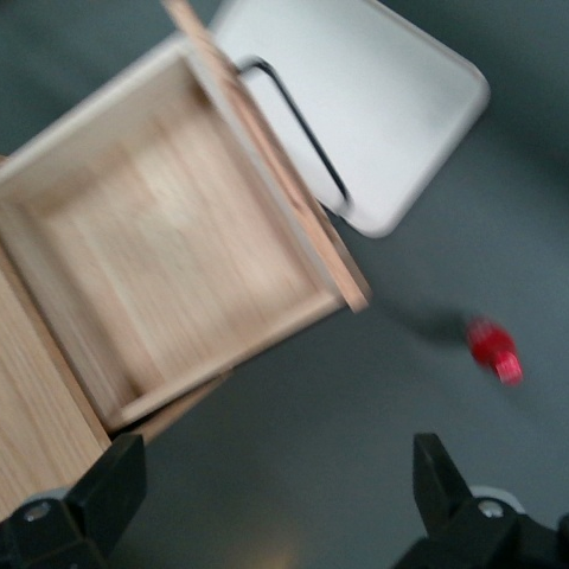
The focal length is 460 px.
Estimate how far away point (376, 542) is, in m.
0.721
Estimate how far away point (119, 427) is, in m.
0.378
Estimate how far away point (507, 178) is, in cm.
62.4
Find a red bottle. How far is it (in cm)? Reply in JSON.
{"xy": [491, 344], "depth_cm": 52.4}
